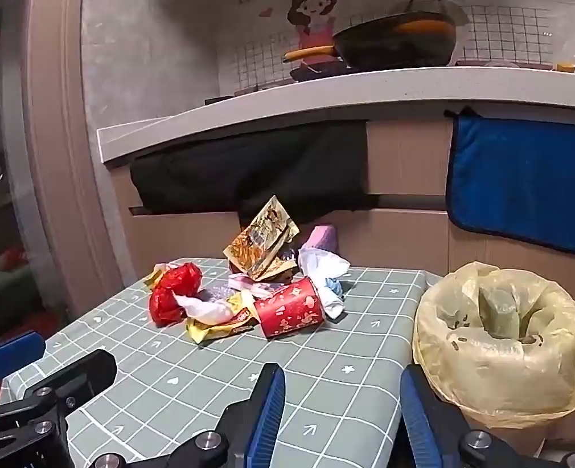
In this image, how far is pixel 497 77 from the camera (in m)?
0.41

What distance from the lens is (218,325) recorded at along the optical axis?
47.7 centimetres

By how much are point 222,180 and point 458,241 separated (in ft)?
1.58

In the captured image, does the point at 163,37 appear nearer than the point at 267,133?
No

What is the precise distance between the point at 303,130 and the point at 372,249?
0.833 feet

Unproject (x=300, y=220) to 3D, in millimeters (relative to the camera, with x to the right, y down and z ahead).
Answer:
(24, -26, 682)

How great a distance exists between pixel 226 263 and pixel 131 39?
873 millimetres

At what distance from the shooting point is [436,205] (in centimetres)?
55.1

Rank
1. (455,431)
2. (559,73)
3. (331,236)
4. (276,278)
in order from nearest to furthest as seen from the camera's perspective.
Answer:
(455,431)
(559,73)
(276,278)
(331,236)

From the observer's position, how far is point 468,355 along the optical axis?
1.063 feet

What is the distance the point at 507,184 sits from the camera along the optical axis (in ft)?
1.52

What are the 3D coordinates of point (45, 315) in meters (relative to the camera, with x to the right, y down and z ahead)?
(-1.381, 0.387, 1.595)

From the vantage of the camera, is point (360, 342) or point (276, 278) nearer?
point (360, 342)

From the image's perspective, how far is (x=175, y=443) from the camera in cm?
29.1

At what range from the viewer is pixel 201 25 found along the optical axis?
1246mm

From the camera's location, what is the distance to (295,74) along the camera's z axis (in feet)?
3.94

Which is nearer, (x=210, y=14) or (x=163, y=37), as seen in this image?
(x=163, y=37)

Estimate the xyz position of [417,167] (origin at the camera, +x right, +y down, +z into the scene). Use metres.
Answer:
(0.210, -0.113, 0.545)

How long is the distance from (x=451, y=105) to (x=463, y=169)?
0.11m

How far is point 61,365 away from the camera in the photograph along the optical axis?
0.44 metres

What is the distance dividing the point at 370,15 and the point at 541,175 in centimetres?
86.2

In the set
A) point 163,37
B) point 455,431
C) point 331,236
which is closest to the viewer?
point 455,431

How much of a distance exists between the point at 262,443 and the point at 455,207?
52.4cm
